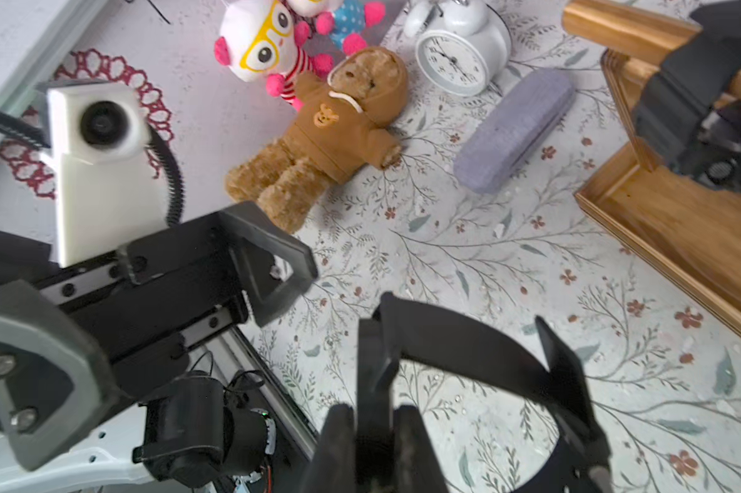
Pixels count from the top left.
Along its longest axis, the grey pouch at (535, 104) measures 0.159 m.
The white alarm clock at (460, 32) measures 0.123 m across.
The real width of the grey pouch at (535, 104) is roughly 0.061 m.
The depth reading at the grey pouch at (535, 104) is 0.455 m.
